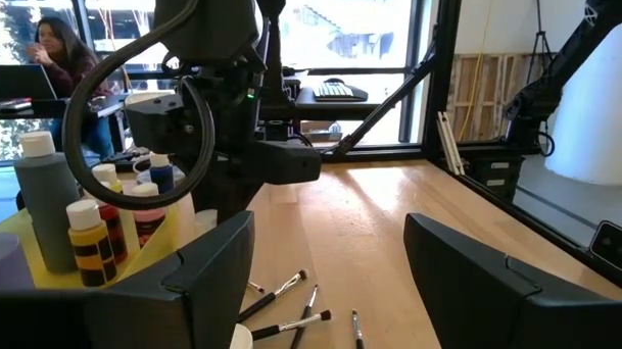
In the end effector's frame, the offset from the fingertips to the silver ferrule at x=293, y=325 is 1.5 cm left, 18.4 cm down and 13.9 cm forward.
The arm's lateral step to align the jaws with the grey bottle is 28.0 cm left.
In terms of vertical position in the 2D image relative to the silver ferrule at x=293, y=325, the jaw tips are further up.
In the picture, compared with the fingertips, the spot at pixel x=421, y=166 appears higher.
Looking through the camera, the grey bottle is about 34.9 cm away.
